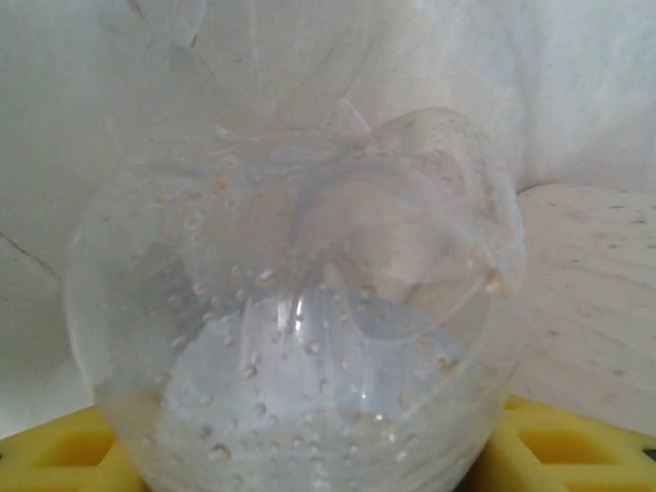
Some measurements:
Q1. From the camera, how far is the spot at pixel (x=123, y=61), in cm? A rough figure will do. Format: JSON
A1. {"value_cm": 9}

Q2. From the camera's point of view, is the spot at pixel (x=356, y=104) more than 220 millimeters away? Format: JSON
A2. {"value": false}

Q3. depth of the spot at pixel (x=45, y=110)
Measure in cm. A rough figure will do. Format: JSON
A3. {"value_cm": 8}

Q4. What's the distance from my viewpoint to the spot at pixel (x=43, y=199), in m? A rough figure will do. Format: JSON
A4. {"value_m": 0.08}

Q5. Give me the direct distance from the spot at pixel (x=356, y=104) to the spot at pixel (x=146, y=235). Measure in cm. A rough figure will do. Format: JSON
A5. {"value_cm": 7}

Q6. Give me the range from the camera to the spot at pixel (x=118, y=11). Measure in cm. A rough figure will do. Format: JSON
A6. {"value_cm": 8}

